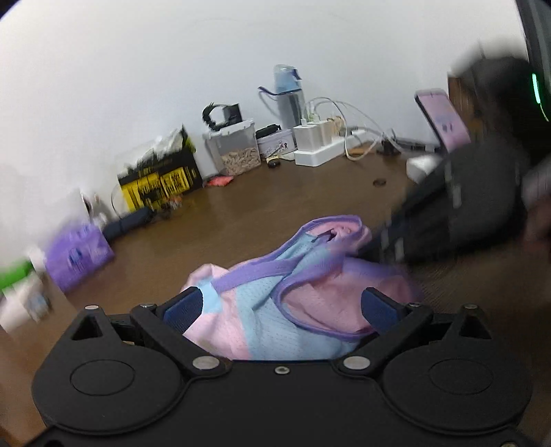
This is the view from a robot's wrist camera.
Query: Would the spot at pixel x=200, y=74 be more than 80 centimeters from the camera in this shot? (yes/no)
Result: no
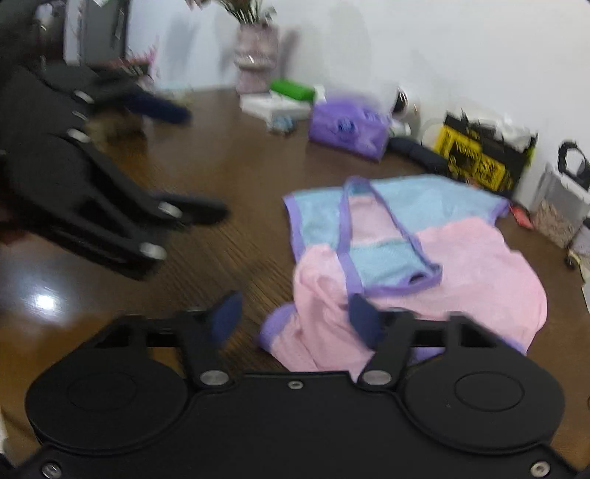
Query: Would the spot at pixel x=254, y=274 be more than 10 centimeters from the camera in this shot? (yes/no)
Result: yes
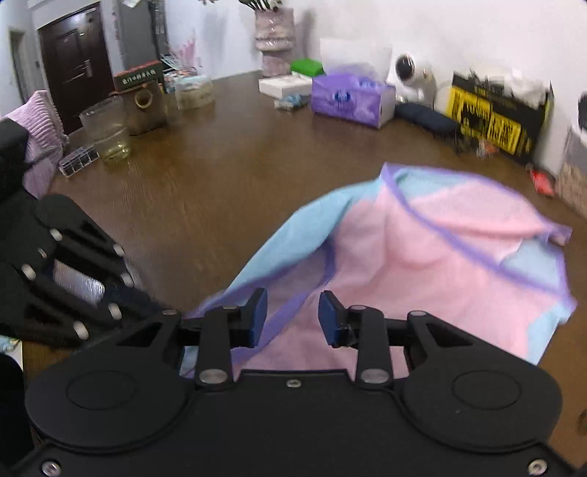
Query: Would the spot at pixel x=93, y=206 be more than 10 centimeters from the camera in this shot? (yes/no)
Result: yes
